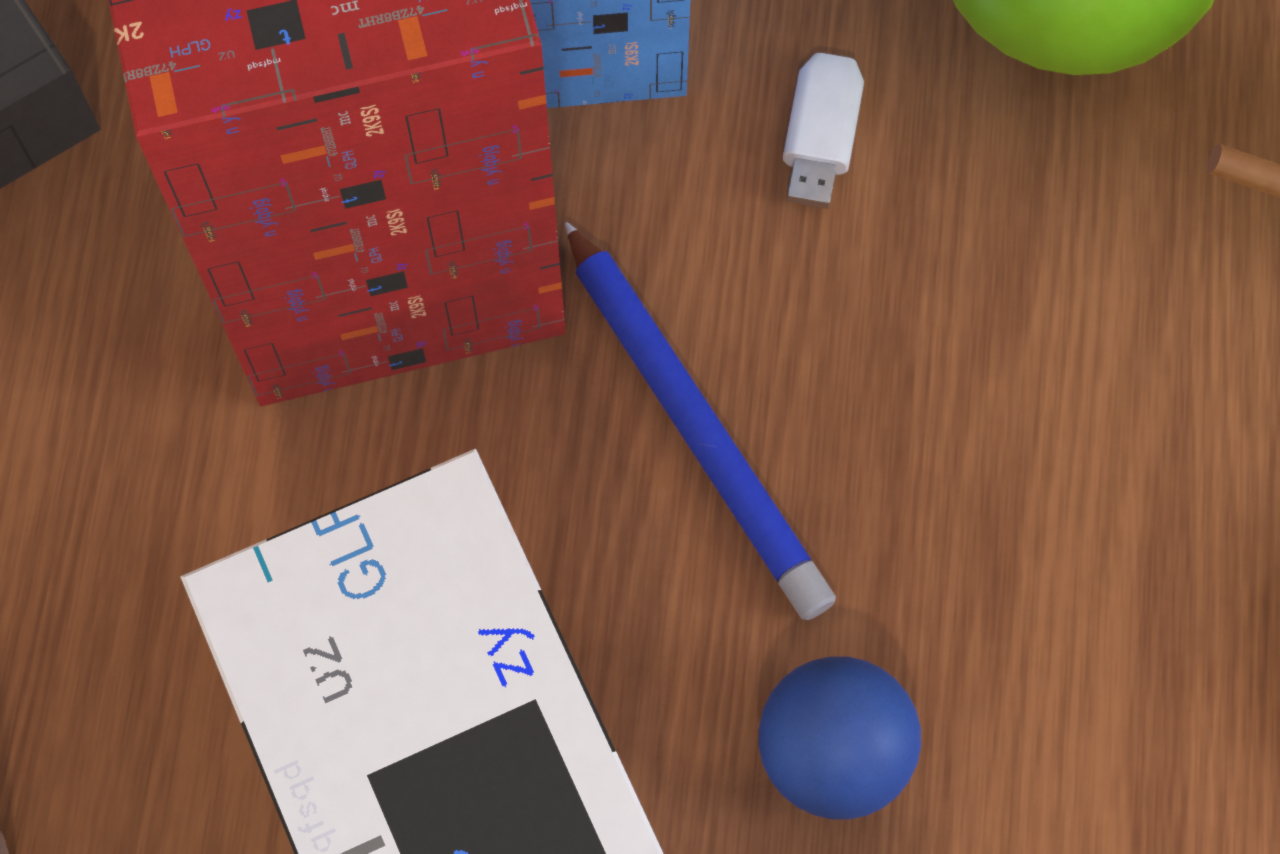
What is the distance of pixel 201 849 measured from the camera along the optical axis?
59.5 cm

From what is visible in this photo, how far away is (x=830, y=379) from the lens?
637mm

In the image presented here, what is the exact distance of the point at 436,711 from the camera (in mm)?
453

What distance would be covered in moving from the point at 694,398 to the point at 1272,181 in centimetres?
25.1

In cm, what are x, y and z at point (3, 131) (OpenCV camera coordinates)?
(-17.3, -8.1, 63.2)

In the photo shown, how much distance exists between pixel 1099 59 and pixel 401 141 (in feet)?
0.711

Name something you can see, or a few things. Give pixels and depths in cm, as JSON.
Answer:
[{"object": "box", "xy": [352, 177], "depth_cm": 51.9}, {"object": "pen", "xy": [701, 429], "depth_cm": 62.1}]

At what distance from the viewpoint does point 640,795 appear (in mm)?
599

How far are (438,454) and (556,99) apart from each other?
0.109 meters

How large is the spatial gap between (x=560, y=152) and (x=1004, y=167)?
0.414 ft

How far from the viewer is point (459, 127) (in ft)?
1.673

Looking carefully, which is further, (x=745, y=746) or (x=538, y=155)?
(x=745, y=746)

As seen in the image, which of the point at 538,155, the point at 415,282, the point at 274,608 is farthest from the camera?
the point at 415,282

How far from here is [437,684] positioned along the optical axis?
45.4cm

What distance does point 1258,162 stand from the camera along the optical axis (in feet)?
1.287

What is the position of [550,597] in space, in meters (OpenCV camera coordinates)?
(-0.024, 0.045, 0.617)

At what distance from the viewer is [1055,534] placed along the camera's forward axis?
622 millimetres

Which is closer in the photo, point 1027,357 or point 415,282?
point 415,282
